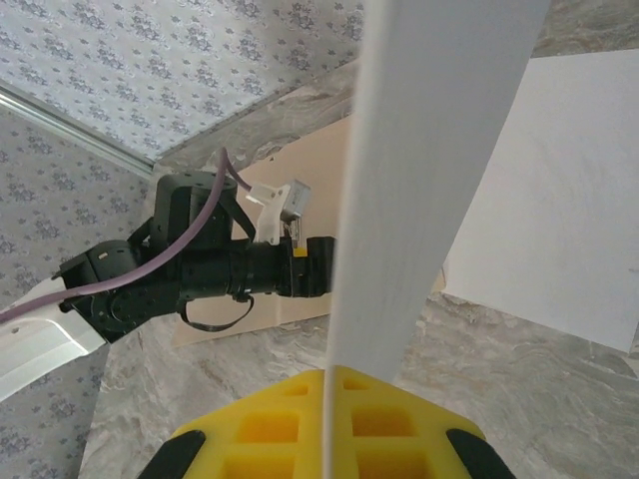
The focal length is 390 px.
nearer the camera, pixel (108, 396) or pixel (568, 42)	Pixel (568, 42)
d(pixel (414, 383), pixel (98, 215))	82.6 cm
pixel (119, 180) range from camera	96.9 cm
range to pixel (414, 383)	41.3 cm
